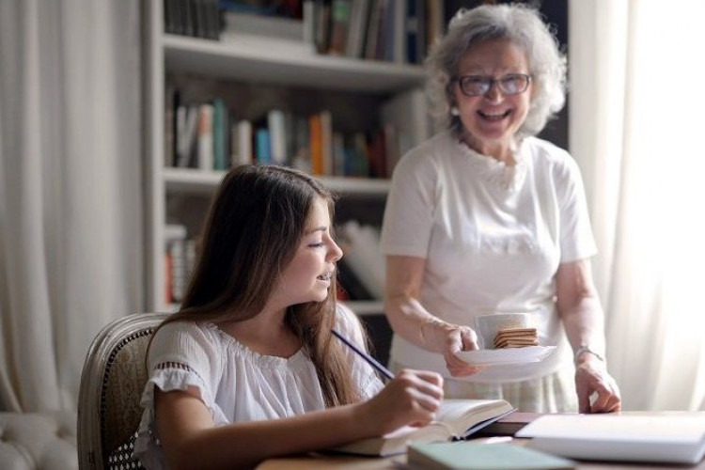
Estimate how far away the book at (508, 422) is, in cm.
128.9
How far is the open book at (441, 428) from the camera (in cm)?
121.1
